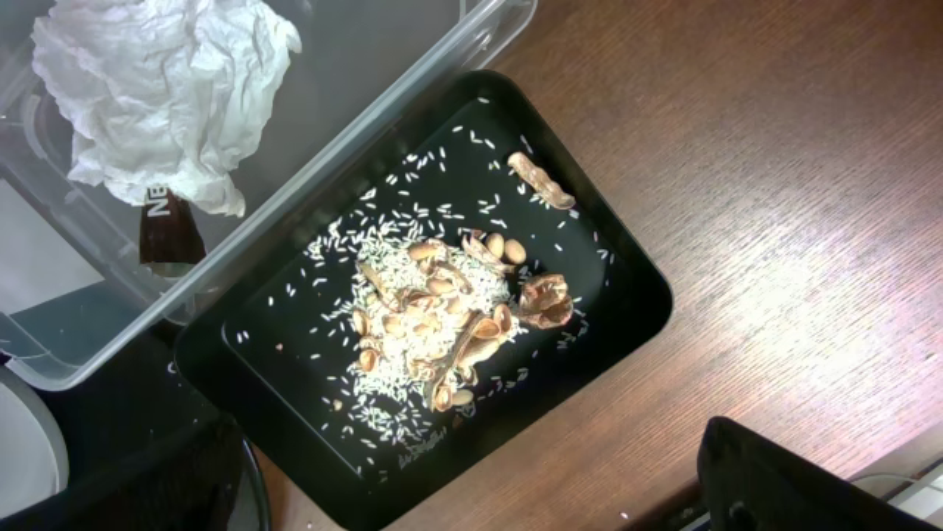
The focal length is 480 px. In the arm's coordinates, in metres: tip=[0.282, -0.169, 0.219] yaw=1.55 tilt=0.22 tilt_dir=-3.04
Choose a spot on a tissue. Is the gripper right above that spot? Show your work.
Tissue: pixel (158, 68)
Going straight down, the gripper lands at: (478, 245)
Offset right in the image ≈ -0.161 m
Offset up in the image ≈ 0.100 m
Image right, in the arm's axes = (cos(yaw), sin(yaw)) = (cos(1.55), sin(1.55)) = (0.021, 1.000)
Image up, in the arm's axes = (-sin(yaw), cos(yaw)) = (-1.000, 0.021)
Move = offset right × image right + offset up × image up = -0.161 × (0.021, 1.000) + 0.100 × (-1.000, 0.021) = (-0.103, -0.159) m
Target = tip + move = (0.282, -0.169) + (-0.103, -0.159) = (0.179, -0.328) m
Distance to move = √((-0.103)² + (-0.159)²) = 0.189 m
Lined up (within 0.02 m)? 0.189 ≥ 0.02, so no
